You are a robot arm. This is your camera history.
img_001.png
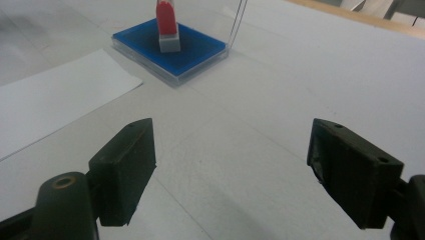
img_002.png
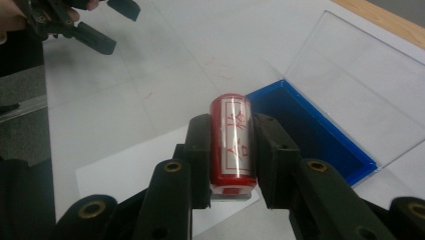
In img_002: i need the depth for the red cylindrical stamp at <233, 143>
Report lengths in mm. 88 millimetres
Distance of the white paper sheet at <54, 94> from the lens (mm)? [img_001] 233 millimetres
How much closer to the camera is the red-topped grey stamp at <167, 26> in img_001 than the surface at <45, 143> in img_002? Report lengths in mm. 745 millimetres
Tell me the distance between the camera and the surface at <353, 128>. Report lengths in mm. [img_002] 239 millimetres
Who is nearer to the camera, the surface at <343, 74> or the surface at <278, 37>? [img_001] the surface at <343, 74>
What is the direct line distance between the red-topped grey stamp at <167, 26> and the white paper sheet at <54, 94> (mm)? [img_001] 144 millimetres
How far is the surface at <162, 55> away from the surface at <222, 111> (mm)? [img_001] 104 millimetres
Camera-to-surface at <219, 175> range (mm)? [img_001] 169 millimetres
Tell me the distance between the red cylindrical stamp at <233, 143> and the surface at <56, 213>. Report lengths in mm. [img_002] 195 millimetres
